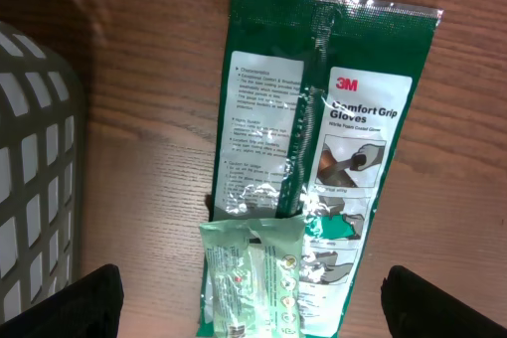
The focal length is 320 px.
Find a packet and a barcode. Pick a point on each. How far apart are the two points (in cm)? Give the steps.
Packet: at (253, 247), depth ≈ 25.0 cm
Barcode: at (235, 331), depth ≈ 27.6 cm
Offset across the image ≈ 8.1 cm
Depth offset = 27.6 − 25.0 = 2.6 cm
Straight-line distance = √(offset across the image² + depth offset²) = √(8.1² + 2.6²) = 8.5 cm
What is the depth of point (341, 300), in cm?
29.5
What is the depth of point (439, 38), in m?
0.23
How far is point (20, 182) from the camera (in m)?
0.15
